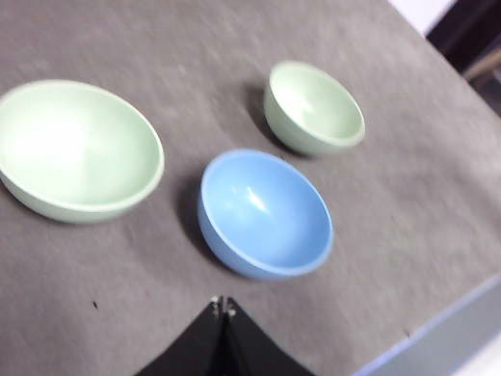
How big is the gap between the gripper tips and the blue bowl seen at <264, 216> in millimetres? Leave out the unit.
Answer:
333
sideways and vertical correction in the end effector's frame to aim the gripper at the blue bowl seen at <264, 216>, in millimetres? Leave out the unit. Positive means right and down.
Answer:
44, 82
